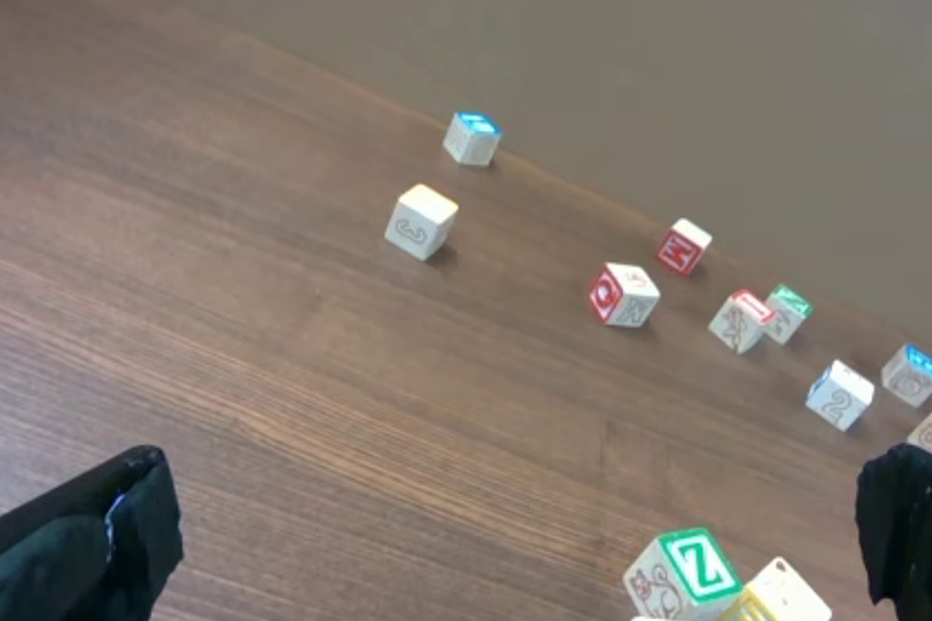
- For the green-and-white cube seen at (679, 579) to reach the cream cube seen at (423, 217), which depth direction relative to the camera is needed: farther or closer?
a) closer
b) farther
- b
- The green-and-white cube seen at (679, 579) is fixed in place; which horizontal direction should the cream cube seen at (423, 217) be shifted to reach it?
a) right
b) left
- a
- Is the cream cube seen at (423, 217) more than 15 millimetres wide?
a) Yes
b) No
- a
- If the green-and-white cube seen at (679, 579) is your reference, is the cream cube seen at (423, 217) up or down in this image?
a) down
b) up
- b
